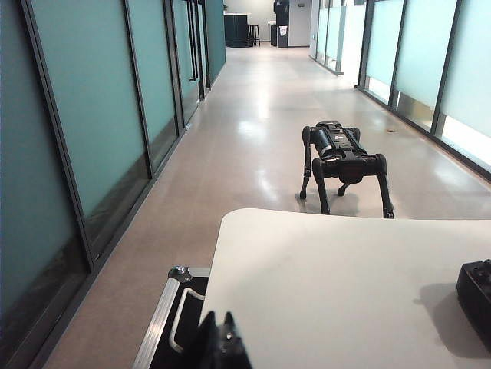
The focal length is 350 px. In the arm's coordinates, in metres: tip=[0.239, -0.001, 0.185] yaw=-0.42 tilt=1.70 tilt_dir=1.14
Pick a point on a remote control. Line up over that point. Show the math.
Remote control: at (477, 296)
Going straight down, the gripper lands: below the picture
Error right in the picture ~ 0.254 m
Error up in the picture ~ 0.248 m
Picture right, in the arm's axes = (cos(yaw), sin(yaw)) = (cos(-0.42), sin(-0.42)) = (0.913, -0.408)
Picture up, in the arm's axes = (-sin(yaw), cos(yaw)) = (0.408, 0.913)
Move = error right * picture right + error up * picture up = 0.254 * (0.913, -0.408) + 0.248 * (0.408, 0.913) = (0.333, 0.123) m
Goal = tip + move = (0.239, -0.001) + (0.333, 0.123) = (0.572, 0.122) m
Length of the move = sqrt(0.333**2 + 0.123**2) = 0.355 m
Already lined up (within 0.02 m)? 0.355 >= 0.02, so no
